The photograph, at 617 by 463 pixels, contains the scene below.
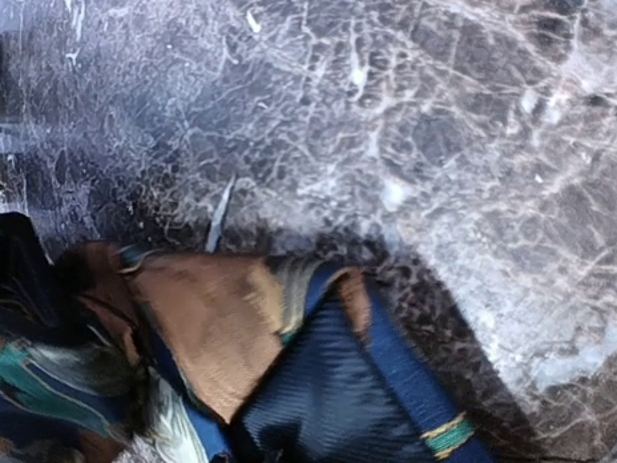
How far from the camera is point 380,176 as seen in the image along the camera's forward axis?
7.4 centimetres

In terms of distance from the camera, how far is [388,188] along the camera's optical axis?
0.07 m

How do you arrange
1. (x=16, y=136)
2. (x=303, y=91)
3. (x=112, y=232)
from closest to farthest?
(x=303, y=91) < (x=112, y=232) < (x=16, y=136)

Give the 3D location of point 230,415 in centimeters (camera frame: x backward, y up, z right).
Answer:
(-9.3, -4.0, -1.6)

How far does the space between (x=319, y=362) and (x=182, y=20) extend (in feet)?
0.30

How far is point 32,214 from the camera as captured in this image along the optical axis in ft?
0.74

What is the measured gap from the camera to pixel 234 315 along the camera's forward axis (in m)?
0.09

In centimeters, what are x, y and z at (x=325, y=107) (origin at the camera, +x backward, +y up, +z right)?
(-8.0, 2.2, 0.3)

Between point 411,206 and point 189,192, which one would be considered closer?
point 411,206

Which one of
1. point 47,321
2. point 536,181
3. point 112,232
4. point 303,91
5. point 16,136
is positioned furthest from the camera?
point 16,136

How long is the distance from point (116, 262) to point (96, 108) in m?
0.07

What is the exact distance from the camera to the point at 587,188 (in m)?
0.05

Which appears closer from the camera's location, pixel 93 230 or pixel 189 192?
pixel 189 192

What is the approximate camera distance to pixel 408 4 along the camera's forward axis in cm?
6.7

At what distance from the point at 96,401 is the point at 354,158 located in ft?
0.29

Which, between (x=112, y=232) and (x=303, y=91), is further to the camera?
(x=112, y=232)

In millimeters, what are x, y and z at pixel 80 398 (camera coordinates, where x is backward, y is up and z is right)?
(-102, -44, -58)

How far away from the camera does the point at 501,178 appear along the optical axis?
60mm

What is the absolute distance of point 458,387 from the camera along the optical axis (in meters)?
0.07

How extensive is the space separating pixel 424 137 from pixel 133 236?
0.10m

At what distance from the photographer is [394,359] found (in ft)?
0.22

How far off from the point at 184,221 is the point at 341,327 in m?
0.06

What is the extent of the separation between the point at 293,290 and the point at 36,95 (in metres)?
0.21
